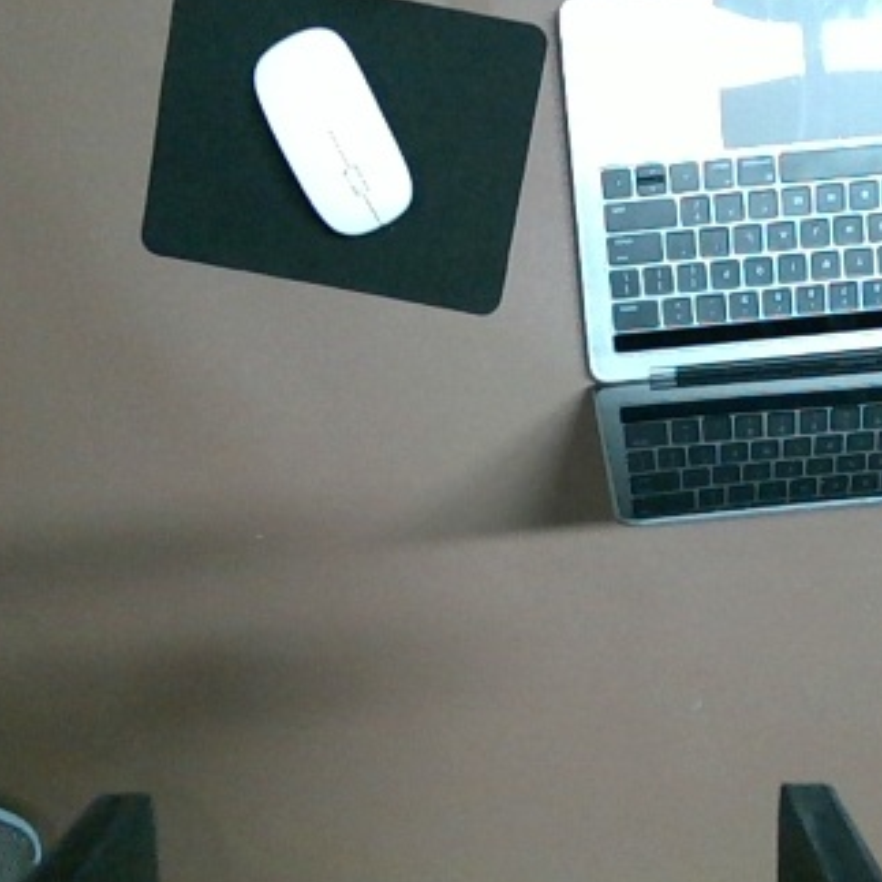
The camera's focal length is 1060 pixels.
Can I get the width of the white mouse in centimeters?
Approximately 5.6 cm.
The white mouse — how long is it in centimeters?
Approximately 11.3 cm.
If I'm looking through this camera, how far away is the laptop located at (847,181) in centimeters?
Approximately 58.7 cm.
